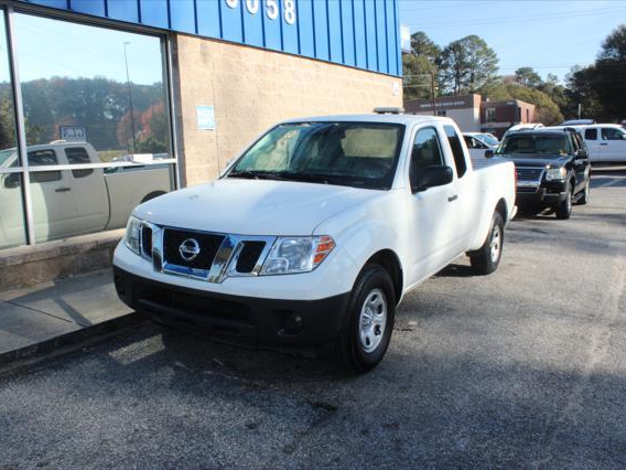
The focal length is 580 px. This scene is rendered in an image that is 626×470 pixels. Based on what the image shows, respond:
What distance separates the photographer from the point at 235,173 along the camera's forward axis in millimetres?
5243

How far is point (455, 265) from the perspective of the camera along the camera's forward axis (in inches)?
300

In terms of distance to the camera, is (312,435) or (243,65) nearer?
(312,435)

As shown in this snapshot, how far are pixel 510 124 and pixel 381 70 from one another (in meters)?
67.7

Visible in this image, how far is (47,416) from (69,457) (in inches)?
23.0

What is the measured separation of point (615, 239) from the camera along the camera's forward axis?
9.69m

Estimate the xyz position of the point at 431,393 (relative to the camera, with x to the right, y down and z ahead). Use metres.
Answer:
(0.79, 1.06, 3.92)

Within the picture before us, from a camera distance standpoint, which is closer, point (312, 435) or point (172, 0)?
point (312, 435)

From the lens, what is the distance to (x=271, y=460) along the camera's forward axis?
122 inches

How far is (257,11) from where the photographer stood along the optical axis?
977 cm

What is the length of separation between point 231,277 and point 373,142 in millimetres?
1972

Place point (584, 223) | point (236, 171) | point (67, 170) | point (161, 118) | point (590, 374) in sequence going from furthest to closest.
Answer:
point (584, 223) > point (161, 118) > point (67, 170) > point (236, 171) > point (590, 374)

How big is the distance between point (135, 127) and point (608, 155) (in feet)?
72.0

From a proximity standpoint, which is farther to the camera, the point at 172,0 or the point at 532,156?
the point at 532,156

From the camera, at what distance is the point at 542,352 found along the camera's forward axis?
15.3 ft

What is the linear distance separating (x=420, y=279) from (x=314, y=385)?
1475 mm

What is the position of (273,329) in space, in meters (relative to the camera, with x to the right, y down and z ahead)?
(-0.24, 0.57, 3.52)

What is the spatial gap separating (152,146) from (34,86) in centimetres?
194

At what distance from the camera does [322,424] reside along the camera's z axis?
349cm

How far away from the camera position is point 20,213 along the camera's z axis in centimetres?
676

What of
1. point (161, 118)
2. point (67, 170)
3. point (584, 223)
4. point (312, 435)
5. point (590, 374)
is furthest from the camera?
point (584, 223)

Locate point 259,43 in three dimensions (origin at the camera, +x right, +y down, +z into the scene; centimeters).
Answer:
(-91, -325, 991)

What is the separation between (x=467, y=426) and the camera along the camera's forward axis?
3478mm
